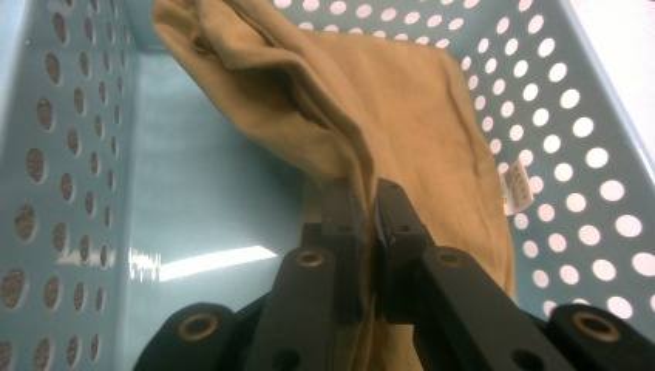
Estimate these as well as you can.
(1) Identify the one closer to the camera: the tan cloth at [371, 99] or the point at [14, 166].
Solution: The point at [14, 166]
(2) What's the depth to the point at [504, 172]? In cm, please.
Solution: Approximately 19cm
(3) What is the distance between the camera and the small white label at [516, 190]? In cm, please.
Solution: Approximately 18cm
(4) How far is the point at [14, 166] from the point at [504, 172]? In cm, please.
Solution: Approximately 20cm
(5) Camera distance of the point at [556, 62]? In cm, please.
Solution: Approximately 16cm
